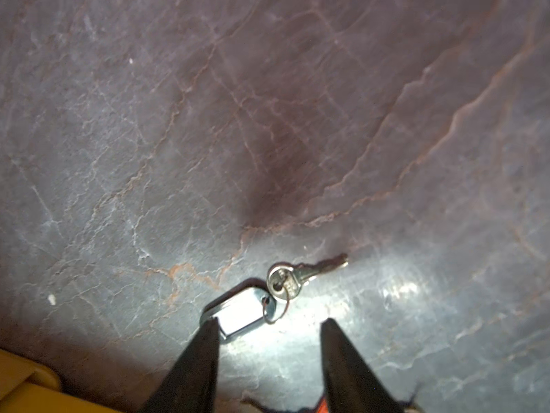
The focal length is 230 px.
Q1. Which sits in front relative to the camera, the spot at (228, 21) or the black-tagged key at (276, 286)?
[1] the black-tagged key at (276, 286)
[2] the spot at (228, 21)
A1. 2

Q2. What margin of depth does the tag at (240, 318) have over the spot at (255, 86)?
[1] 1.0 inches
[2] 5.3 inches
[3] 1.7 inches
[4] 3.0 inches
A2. 1

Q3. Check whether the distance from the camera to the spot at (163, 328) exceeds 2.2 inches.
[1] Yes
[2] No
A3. 1

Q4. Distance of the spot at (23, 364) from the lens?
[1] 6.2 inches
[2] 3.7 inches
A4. 1

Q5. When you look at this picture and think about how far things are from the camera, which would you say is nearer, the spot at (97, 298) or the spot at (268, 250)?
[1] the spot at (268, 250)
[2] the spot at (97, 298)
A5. 1

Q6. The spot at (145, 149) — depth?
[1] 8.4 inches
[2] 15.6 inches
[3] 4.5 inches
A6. 3

